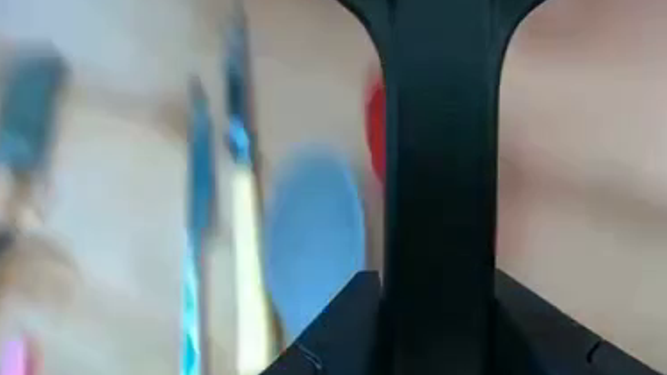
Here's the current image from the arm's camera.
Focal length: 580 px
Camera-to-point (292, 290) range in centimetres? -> 27.6
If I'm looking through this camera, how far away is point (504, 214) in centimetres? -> 24.9
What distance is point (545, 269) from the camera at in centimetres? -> 23.6
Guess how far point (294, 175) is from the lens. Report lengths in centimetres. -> 28.7
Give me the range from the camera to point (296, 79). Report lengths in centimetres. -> 32.1
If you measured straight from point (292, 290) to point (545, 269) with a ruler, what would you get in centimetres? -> 11.6
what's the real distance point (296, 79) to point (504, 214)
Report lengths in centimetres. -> 13.8
